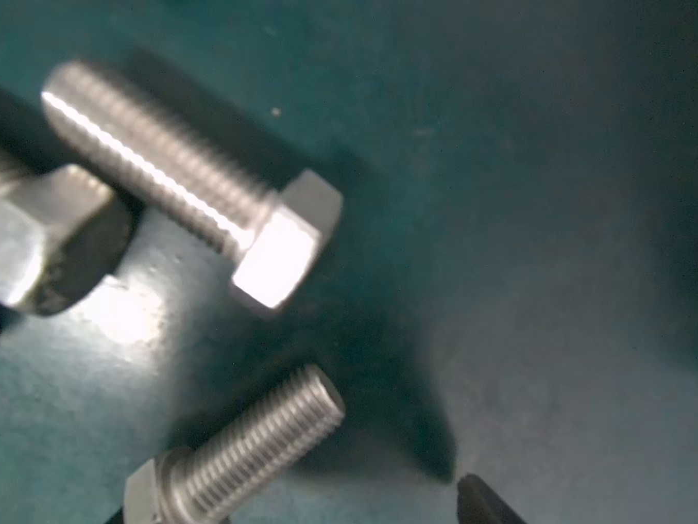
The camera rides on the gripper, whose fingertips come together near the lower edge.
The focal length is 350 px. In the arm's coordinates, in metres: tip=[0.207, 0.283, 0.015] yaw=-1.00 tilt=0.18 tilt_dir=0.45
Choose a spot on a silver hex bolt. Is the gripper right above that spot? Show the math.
Silver hex bolt: at (232, 482)
Where the gripper would land: (307, 488)
Offset right in the picture ~ -0.017 m
Offset up in the picture ~ 0.018 m
Picture right, in the arm's axes = (cos(yaw), sin(yaw)) = (cos(-1.00), sin(-1.00)) = (0.540, -0.841)
Picture up, in the arm's axes = (-sin(yaw), cos(yaw)) = (0.841, 0.540)
Move = offset right * picture right + offset up * picture up = -0.017 * (0.540, -0.841) + 0.018 * (0.841, 0.540) = (0.006, 0.024) m
Target = tip + move = (0.207, 0.283) + (0.006, 0.024) = (0.213, 0.307) m
Length of the move = sqrt(0.006**2 + 0.024**2) = 0.025 m
Lined up (within 0.02 m)? 0.025 >= 0.02, so no
